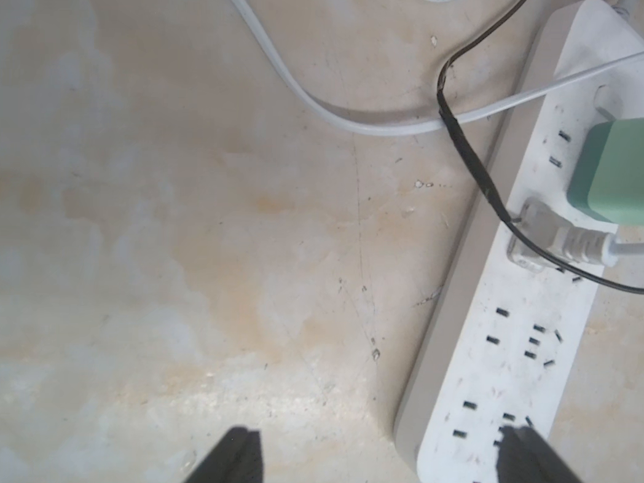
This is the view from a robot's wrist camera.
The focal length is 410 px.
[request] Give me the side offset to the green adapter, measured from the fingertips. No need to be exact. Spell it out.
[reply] Right by eleven centimetres
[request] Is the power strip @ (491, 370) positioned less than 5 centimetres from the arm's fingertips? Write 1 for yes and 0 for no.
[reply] 0
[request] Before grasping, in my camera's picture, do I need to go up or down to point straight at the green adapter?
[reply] Up
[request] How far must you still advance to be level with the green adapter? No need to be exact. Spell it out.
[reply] Nine centimetres
